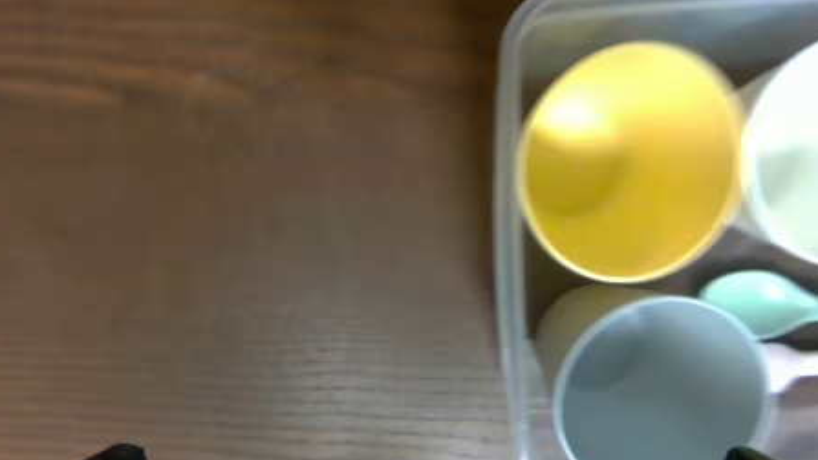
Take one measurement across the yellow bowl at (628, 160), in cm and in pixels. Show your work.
Actual size: about 7.8 cm
Edges: (630, 43), (630, 281)
Size in the image = 281 - 43 = 238 px
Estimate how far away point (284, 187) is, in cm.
28.2
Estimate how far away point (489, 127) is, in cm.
28.0
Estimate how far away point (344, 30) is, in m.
0.272
